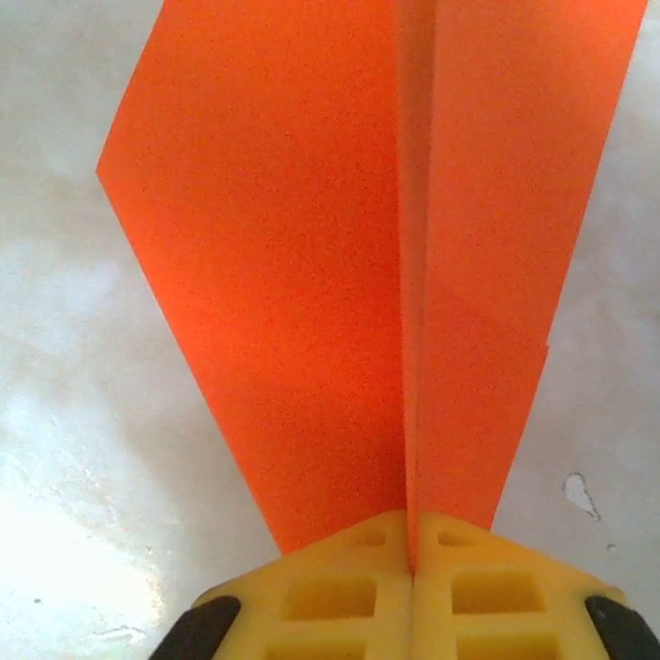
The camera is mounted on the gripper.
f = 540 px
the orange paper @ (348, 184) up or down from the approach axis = up
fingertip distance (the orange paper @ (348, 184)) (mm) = 70
